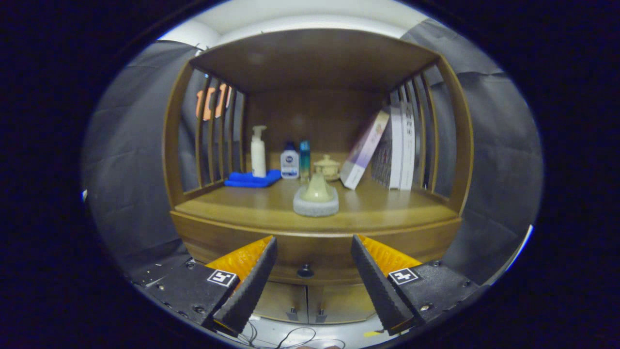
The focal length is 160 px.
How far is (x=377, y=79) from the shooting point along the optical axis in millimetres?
356

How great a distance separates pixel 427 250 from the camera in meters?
0.17

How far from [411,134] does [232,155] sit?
0.53 meters

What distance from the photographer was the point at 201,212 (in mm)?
209

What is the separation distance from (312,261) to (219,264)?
0.431 feet

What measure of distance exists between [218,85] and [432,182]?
24.85 inches

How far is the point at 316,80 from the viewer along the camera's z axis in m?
0.40

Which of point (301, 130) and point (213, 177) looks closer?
point (213, 177)

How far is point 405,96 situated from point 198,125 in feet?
1.92

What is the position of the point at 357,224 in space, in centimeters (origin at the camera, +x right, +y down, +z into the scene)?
(5.8, 7.5, 19.8)

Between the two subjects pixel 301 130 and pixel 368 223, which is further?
pixel 301 130

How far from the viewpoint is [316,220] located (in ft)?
0.70

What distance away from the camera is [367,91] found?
0.46 meters

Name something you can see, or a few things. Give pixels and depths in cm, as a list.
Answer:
- folded blue cloth (252, 179): 40.7 cm
- white pump bottle (258, 151): 46.6 cm
- small white bottle (289, 163): 49.6 cm
- lidded cup (328, 166): 44.7 cm
- box (364, 148): 35.2 cm

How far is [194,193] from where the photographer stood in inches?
10.80

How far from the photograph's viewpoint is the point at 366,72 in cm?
32.5

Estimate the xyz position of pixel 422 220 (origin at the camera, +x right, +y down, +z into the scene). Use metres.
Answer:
(0.166, 0.078, 0.187)

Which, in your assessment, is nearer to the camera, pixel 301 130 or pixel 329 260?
pixel 329 260
